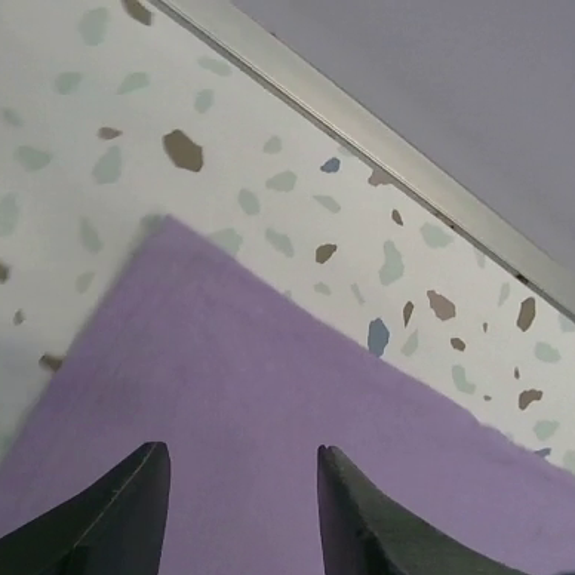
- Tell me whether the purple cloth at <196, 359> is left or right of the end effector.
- left
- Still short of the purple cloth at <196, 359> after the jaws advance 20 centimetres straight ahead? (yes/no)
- no
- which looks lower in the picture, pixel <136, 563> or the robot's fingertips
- pixel <136, 563>
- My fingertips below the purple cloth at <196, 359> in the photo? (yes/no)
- yes
